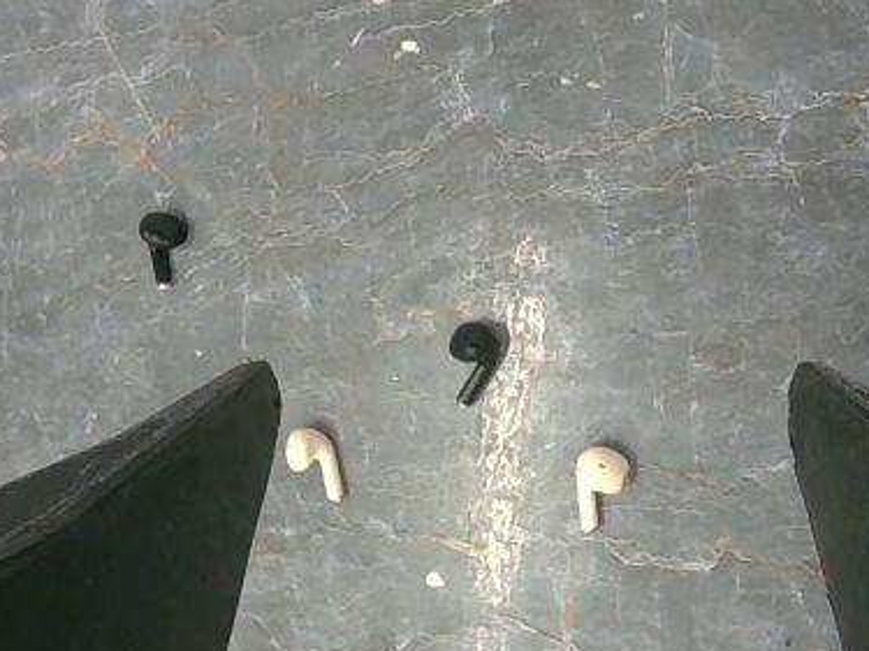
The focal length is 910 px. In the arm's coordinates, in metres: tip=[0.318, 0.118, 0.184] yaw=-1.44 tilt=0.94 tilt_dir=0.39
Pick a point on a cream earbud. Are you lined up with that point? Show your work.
Cream earbud: at (601, 464)
Going straight down, the gripper lands at: (701, 332)
Gap right in the picture ≈ -0.034 m
Gap up in the picture ≈ -0.045 m
Picture right, in the arm's axes = (cos(yaw), sin(yaw)) = (cos(-1.44), sin(-1.44)) = (0.130, -0.991)
Picture up, in the arm's axes = (-sin(yaw), cos(yaw)) = (0.991, 0.130)
Move = gap right × picture right + gap up × picture up = -0.034 × (0.130, -0.991) + (-0.045) × (0.991, 0.130) = (-0.049, 0.028) m
Goal = tip + move = (0.318, 0.118) + (-0.049, 0.028) = (0.269, 0.146) m
Distance to move = √((-0.049)² + 0.028²) = 0.056 m
Lined up (within 0.02 m)? 0.056 ≥ 0.02, so no
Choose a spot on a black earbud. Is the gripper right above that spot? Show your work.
Black earbud: at (483, 344)
Going straight down, the gripper lands at: (701, 332)
Gap right in the picture ≈ -0.078 m
Gap up in the picture ≈ -0.004 m
Picture right, in the arm's axes = (cos(yaw), sin(yaw)) = (cos(-1.44), sin(-1.44)) = (0.130, -0.991)
Picture up, in the arm's axes = (-sin(yaw), cos(yaw)) = (0.991, 0.130)
Move = gap right × picture right + gap up × picture up = -0.078 × (0.130, -0.991) + (-0.004) × (0.991, 0.130) = (-0.014, 0.077) m
Goal = tip + move = (0.318, 0.118) + (-0.014, 0.077) = (0.304, 0.195) m
Distance to move = √((-0.014)² + 0.077²) = 0.078 m
Lined up (within 0.02 m)? 0.078 ≥ 0.02, so no
